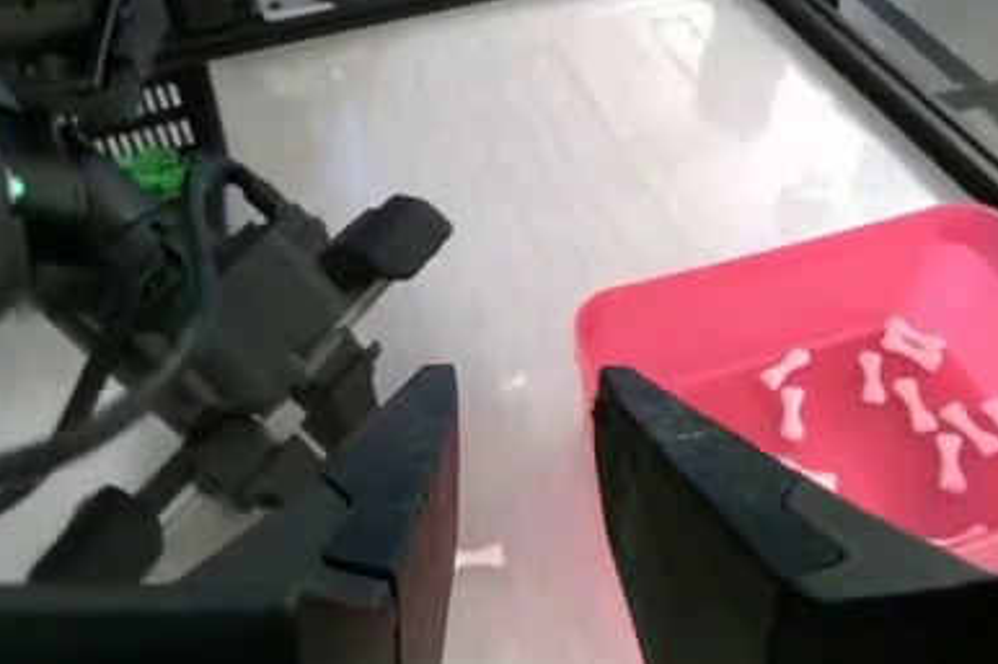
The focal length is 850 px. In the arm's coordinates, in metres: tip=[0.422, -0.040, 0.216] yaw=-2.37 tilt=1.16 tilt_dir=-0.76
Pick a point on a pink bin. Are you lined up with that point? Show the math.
Pink bin: pixel (944, 267)
Going straight down, the gripper lands: below the picture
Offset right in the picture ≈ 0.178 m
Offset up in the picture ≈ 0.193 m
Picture right, in the arm's axes = (cos(yaw), sin(yaw)) = (cos(-2.37), sin(-2.37)) = (-0.717, -0.697)
Picture up, in the arm's axes = (-sin(yaw), cos(yaw)) = (0.697, -0.717)
Move = offset right * picture right + offset up * picture up = 0.178 * (-0.717, -0.697) + 0.193 * (0.697, -0.717) = (0.007, -0.262) m
Goal = tip + move = (0.422, -0.040) + (0.007, -0.262) = (0.429, -0.302) m
Distance to move = sqrt(0.007^2 + (-0.262)^2) = 0.262 m
Lined up (within 0.02 m)? 0.262 >= 0.02, so no
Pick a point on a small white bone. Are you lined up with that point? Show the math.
Small white bone: pixel (955, 414)
Going straight down, the gripper lands: below the picture
Offset right in the picture ≈ 0.172 m
Offset up in the picture ≈ 0.141 m
Picture right, in the arm's axes = (cos(yaw), sin(yaw)) = (cos(-2.37), sin(-2.37)) = (-0.717, -0.697)
Picture up, in the arm's axes = (-sin(yaw), cos(yaw)) = (0.697, -0.717)
Move = offset right * picture right + offset up * picture up = 0.172 * (-0.717, -0.697) + 0.141 * (0.697, -0.717) = (-0.025, -0.221) m
Goal = tip + move = (0.422, -0.040) + (-0.025, -0.221) = (0.397, -0.261) m
Distance to move = sqrt((-0.025)^2 + (-0.221)^2) = 0.222 m
Lined up (within 0.02 m)? 0.222 >= 0.02, so no
